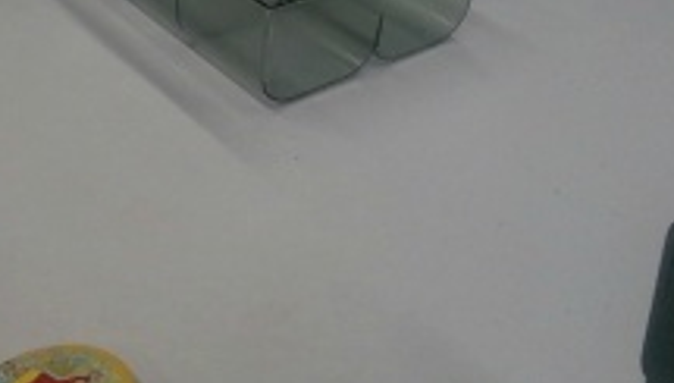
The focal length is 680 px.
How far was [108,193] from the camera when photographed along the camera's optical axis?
0.216 meters

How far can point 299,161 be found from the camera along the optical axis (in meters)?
0.243

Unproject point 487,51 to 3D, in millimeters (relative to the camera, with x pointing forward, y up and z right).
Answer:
(328, 64, 68)

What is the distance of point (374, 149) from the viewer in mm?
257

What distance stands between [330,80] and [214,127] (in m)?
0.055

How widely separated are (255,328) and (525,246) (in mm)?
94

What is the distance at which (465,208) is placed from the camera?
23.9cm

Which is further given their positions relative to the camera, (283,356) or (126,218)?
(126,218)

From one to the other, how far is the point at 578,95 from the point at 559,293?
12.2 centimetres

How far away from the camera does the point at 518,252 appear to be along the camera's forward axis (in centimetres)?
22.5

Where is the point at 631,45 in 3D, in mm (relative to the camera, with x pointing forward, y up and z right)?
(350, 70, 139)

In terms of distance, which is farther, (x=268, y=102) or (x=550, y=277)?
(x=268, y=102)

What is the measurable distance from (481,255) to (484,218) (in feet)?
0.062

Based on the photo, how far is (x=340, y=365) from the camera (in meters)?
0.180

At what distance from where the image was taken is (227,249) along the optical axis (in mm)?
206

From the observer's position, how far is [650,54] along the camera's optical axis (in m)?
0.346

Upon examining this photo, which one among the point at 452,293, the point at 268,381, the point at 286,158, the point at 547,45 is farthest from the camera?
the point at 547,45

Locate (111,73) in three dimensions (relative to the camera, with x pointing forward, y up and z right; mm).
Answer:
(270, 48, -92)

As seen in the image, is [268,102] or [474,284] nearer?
[474,284]

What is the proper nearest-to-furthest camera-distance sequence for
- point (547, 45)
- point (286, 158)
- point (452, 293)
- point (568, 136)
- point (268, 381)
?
point (268, 381) < point (452, 293) < point (286, 158) < point (568, 136) < point (547, 45)

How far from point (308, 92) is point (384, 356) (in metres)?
0.127

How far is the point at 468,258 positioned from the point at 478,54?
0.441ft

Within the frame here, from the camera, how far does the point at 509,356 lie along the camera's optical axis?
0.632 ft
